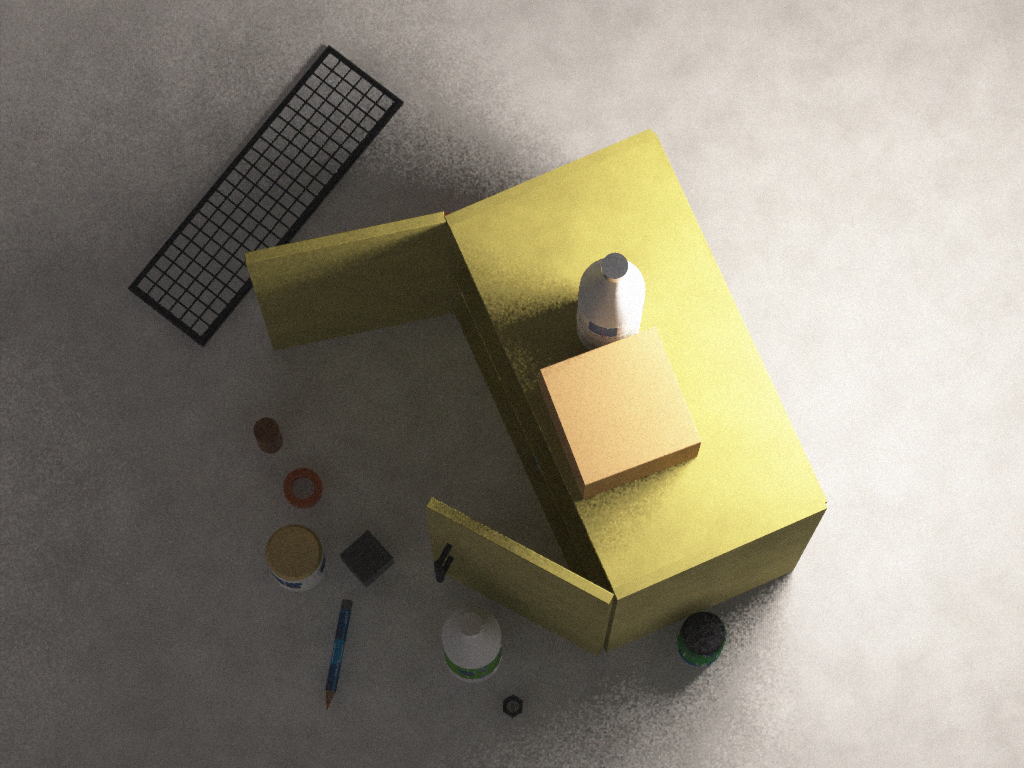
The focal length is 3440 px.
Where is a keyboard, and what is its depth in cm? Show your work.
Location: (265, 194)
Opposite edges: (165, 318), (366, 73)
Span in the image = √((366 - 165)² + (318 - 73)²) = 317 px
True span ≈ 43.4 cm
Distance from the camera = focal length · true span / span in the image = 3440 · 43.4 / 317 = 471.0 cm
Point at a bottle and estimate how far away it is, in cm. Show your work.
Location: (609, 301)
Opposite edges: (578, 299), (642, 305)
Span in the image = √((642 - 578)² + (305 - 299)²) = 64 px
True span ≈ 7.4 cm
Distance from the camera = focal length · true span / span in the image = 3440 · 7.4 / 64 = 397.8 cm
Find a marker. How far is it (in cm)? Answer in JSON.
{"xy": [338, 650], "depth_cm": 453.2}
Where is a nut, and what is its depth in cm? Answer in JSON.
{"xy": [512, 699], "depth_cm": 452.1}
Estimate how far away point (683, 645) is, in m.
4.449
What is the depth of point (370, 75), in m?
4.706
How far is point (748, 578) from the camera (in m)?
4.430
